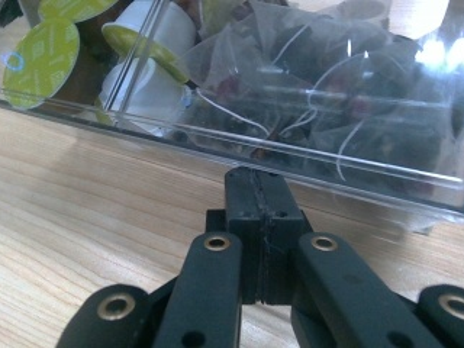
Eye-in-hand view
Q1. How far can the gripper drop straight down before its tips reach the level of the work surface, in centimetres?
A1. approximately 6.7 centimetres

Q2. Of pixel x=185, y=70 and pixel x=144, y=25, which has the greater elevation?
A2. pixel x=144, y=25

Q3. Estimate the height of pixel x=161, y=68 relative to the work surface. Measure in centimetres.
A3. approximately 7.5 centimetres

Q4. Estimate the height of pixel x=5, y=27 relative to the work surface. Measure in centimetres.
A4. approximately 9.6 centimetres

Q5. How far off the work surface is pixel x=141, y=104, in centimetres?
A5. approximately 6.9 centimetres

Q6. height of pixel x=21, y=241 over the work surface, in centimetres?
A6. approximately 0.0 centimetres

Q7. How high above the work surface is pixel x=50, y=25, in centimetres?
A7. approximately 10.2 centimetres

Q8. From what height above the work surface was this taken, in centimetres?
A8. approximately 15.5 centimetres

